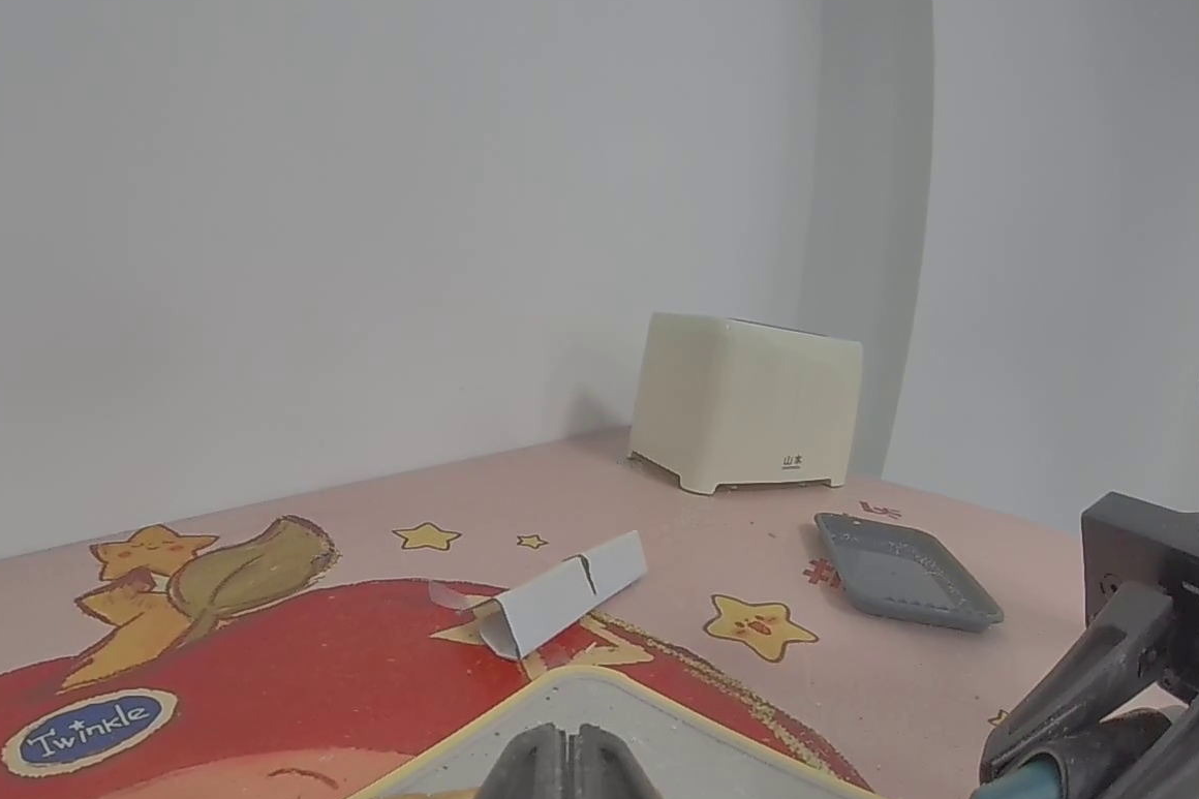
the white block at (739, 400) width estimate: 0.148 metres
